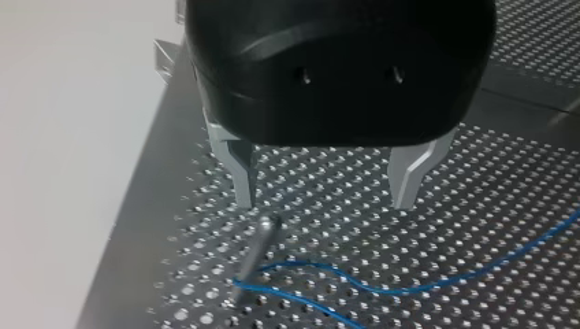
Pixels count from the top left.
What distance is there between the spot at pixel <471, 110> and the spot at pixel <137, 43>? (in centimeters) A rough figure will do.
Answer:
41 centimeters
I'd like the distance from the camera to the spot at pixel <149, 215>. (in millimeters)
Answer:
361 millimeters
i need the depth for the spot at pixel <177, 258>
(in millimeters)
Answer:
349 millimeters
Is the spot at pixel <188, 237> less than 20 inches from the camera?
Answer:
yes
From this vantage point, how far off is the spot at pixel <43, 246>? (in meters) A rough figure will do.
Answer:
0.33 meters
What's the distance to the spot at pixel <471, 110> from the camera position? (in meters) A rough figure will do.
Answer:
0.52 meters
